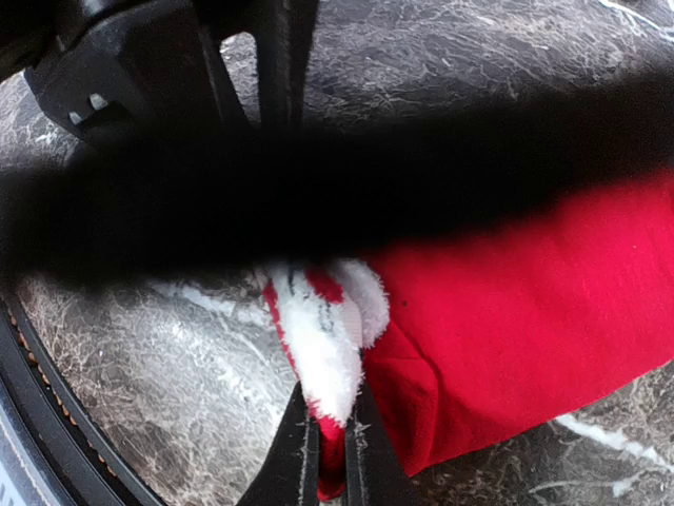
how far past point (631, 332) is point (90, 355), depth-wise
4.8 cm.
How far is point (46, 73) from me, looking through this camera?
6.2 cm.
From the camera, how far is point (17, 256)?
16.5 cm.
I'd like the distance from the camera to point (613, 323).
8.7 cm.
